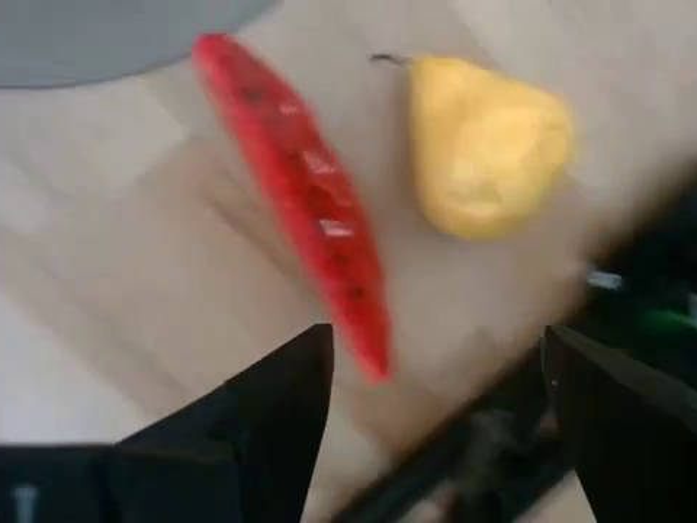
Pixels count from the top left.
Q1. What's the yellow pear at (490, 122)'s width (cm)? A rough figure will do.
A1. 7 centimeters

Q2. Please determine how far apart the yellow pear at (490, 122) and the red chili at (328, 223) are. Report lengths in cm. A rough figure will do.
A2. 8 centimeters

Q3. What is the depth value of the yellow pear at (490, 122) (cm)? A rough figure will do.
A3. 19 centimeters

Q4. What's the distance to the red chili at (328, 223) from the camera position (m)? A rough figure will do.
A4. 0.19 meters

